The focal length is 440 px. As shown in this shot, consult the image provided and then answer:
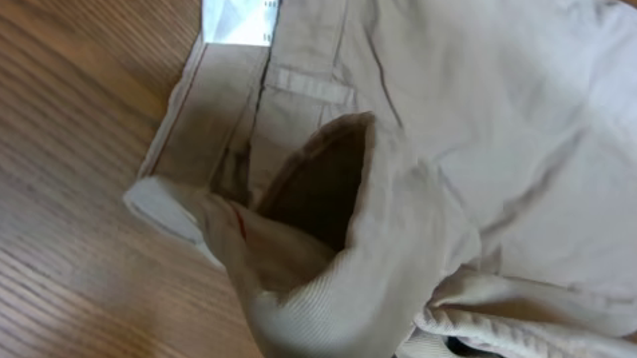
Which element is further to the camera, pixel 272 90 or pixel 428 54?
pixel 428 54

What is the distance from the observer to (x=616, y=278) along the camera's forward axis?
422 mm

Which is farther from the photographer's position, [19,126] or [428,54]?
[428,54]

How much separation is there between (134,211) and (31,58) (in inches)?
3.80

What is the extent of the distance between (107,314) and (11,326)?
0.050 m

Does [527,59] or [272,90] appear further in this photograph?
[527,59]

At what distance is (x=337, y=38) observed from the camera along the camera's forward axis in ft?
0.899

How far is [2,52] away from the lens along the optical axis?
0.727 feet

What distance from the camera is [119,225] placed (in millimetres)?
260

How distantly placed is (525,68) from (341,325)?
0.314 meters

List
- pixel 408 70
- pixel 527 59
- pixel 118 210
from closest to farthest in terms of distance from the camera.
1. pixel 118 210
2. pixel 408 70
3. pixel 527 59

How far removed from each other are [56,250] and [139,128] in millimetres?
84

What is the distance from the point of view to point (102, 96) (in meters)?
0.241

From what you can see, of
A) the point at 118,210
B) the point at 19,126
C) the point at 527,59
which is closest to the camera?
the point at 19,126

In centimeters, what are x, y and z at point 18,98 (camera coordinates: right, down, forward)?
(-15.5, -4.2, 22.8)

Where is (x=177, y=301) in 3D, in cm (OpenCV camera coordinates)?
(-9.0, 7.9, 28.2)

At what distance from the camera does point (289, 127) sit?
0.278 metres

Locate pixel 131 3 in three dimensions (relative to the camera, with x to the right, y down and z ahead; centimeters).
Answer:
(-10.0, -9.4, 23.4)

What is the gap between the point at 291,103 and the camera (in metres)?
0.275

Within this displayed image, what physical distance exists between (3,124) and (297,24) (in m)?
0.168

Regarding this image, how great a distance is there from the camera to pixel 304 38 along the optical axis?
268mm

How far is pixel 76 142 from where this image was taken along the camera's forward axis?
0.242 m

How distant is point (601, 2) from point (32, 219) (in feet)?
1.403
